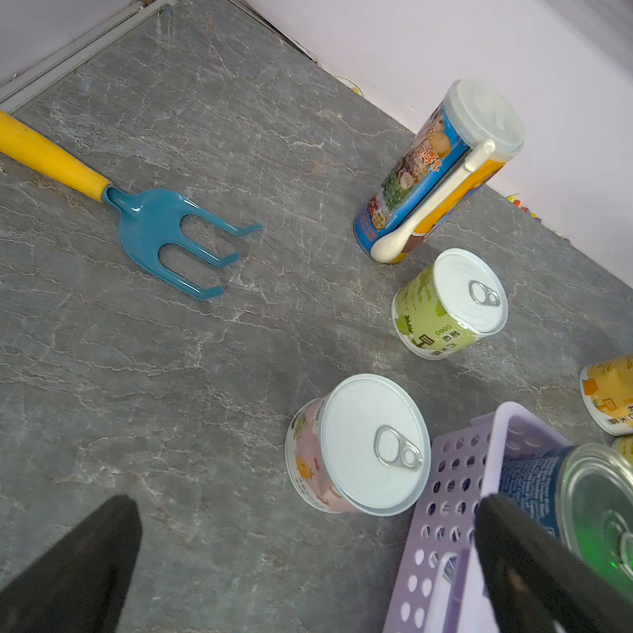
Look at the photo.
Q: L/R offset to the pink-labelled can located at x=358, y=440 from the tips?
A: It comes to 3.4 cm to the right.
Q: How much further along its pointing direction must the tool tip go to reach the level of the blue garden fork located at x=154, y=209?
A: About 22.0 cm along the axis.
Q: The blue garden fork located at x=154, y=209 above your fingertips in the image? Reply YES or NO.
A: YES.
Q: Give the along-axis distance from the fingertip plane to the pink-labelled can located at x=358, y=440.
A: Something like 9.3 cm.
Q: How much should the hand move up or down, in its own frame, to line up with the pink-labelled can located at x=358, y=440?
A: You'd move 7.1 cm down.
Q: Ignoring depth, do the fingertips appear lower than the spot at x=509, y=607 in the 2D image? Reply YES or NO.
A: NO.
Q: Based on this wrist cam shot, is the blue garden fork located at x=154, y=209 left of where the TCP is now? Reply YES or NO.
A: YES
